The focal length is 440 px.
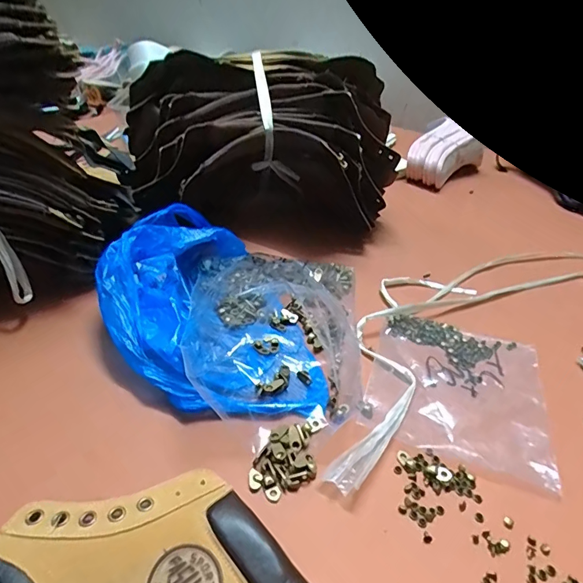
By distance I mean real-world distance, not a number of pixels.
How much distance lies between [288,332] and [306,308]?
0.116 ft

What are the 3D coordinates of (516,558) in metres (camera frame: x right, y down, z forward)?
(0.135, 0.160, 0.267)

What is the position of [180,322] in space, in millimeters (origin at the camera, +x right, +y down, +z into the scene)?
(-89, 25, 356)

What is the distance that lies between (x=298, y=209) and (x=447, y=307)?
0.797 ft

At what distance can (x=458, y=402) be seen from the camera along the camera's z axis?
1.186ft

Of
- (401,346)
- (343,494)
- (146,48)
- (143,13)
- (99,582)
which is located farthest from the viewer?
(146,48)

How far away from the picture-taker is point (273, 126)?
0.509 metres

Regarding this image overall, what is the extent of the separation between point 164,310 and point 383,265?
27.3 cm

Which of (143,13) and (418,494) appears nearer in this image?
(418,494)

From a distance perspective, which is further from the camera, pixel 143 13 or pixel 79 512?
pixel 143 13

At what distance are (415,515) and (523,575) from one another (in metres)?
0.065

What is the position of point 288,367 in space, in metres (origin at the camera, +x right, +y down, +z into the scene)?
(-0.003, 0.065, 0.380)

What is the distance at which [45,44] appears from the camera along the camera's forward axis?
0.327 m

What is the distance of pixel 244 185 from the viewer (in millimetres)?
554

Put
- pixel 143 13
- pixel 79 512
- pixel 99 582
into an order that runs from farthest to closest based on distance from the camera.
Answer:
pixel 143 13 → pixel 79 512 → pixel 99 582

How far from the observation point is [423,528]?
10.96 inches

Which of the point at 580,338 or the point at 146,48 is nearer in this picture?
the point at 580,338

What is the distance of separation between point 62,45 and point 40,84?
47 millimetres

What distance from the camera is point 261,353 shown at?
0.393 metres

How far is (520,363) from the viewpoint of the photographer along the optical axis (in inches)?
15.98

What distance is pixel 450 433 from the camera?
33.4 centimetres

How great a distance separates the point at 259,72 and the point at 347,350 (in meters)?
0.354

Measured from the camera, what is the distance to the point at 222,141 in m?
0.484
